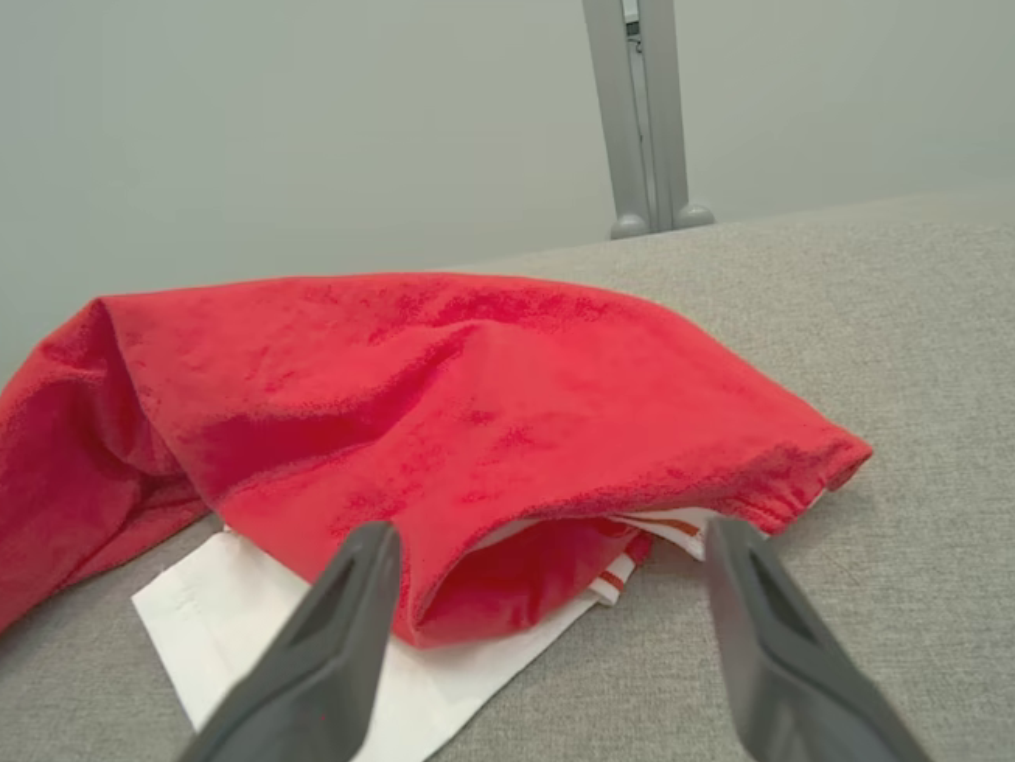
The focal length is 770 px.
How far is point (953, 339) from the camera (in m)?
0.30
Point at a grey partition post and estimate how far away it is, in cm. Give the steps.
Pixel: (630, 66)
Edge pixels: (595, 81), (678, 70)
Apparent span = sqrt((678 - 595)**2 + (81 - 70)**2) = 84 px
Actual span ~ 7.9 cm
Depth = focal length * actual span / apparent span = 770 * 7.9 / 84 = 72.4 cm
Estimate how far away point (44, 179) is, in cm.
87.6
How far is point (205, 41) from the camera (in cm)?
75.9
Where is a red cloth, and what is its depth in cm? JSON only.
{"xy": [451, 403], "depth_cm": 25.1}
